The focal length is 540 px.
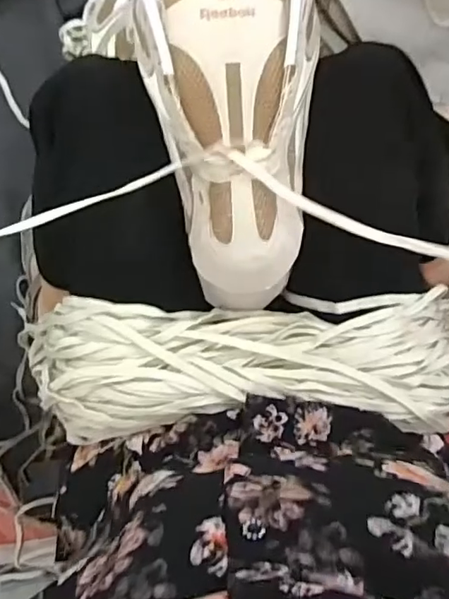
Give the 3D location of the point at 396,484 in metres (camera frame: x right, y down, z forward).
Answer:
(0.097, 0.105, 0.302)

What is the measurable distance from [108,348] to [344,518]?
24.7 cm

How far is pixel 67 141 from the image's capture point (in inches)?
17.47

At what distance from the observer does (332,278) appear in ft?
1.66

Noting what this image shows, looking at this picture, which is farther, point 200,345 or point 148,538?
point 200,345

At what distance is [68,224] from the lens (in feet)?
1.60

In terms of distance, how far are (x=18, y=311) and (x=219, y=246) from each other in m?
0.44

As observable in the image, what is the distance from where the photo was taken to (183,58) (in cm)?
38.2

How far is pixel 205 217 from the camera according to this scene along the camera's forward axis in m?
0.43

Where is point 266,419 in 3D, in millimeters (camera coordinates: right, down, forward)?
(31, 89, 403)

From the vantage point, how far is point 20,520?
0.79 metres

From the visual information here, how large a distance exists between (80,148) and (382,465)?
0.33 m

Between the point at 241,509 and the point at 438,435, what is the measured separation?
0.25 metres

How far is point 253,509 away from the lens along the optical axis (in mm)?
285

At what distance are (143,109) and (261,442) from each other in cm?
27.9

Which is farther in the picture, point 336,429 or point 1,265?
point 1,265

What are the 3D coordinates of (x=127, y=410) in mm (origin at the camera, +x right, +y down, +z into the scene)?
(-77, 89, 440)

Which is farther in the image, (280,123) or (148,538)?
(280,123)

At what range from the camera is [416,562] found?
24.1 centimetres

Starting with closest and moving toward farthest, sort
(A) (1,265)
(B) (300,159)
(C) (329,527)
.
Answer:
(C) (329,527) < (B) (300,159) < (A) (1,265)

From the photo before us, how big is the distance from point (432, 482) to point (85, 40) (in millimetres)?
650

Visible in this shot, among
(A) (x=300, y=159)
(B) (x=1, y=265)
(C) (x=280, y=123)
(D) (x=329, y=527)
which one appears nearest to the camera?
(D) (x=329, y=527)

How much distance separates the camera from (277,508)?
0.28 meters
